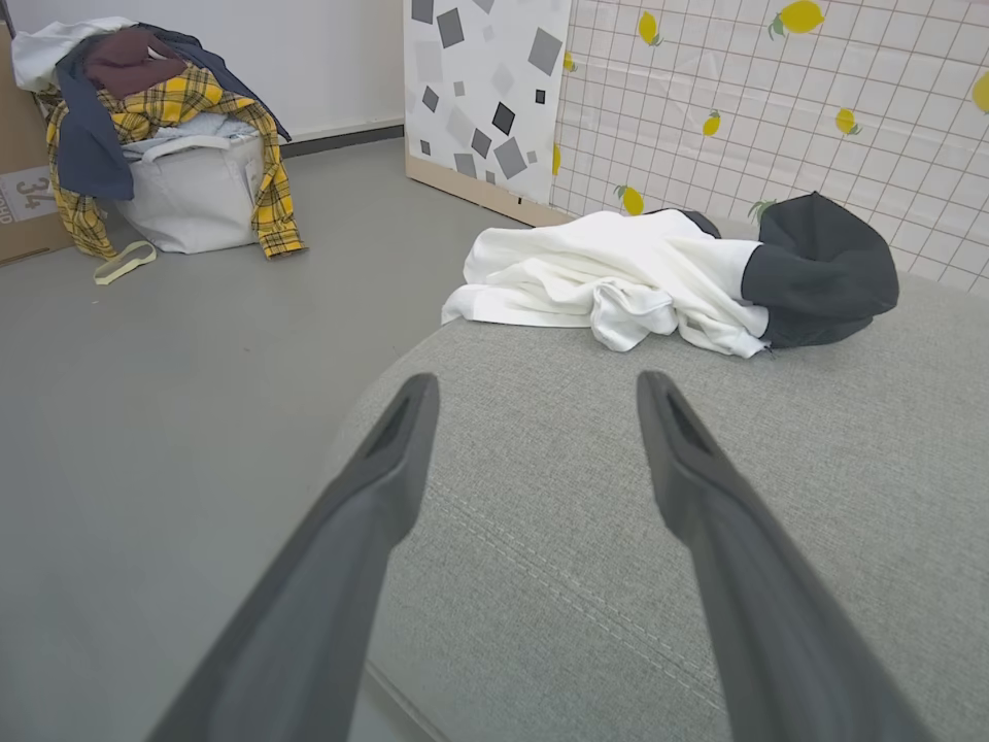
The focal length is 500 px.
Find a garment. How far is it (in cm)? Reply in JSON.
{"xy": [132, 63], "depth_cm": 95.9}
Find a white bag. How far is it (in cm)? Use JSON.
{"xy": [196, 173], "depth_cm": 103.9}
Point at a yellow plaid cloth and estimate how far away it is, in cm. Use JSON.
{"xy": [186, 96], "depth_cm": 98.5}
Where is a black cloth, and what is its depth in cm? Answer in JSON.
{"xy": [819, 274], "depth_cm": 30.1}
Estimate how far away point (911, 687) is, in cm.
20.0
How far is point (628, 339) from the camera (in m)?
0.34
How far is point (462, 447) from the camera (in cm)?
29.6
